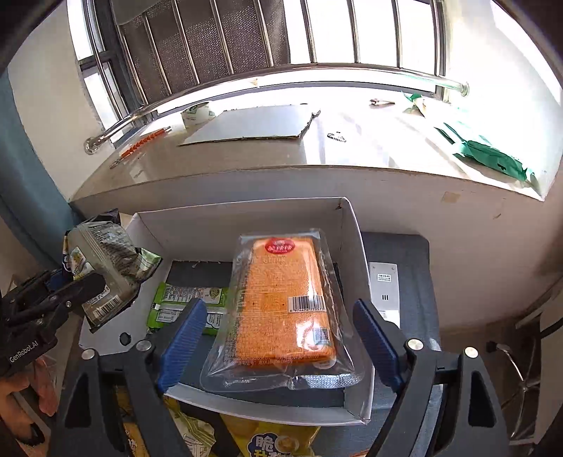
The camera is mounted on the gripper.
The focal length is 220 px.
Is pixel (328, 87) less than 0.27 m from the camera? No
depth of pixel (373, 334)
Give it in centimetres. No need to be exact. Roughly 8 cm
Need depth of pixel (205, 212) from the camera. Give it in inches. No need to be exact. Roughly 10 in
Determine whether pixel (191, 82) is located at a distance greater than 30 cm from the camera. Yes
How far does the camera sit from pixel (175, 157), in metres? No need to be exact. Roughly 0.37 m
